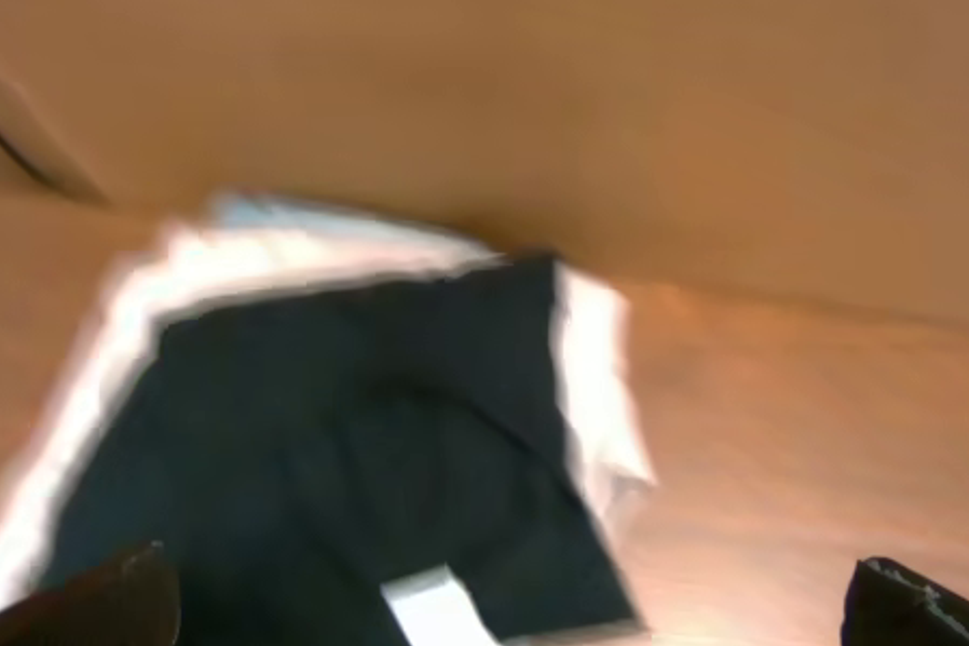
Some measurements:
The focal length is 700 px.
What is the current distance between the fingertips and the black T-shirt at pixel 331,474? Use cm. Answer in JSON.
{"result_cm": 19.8}
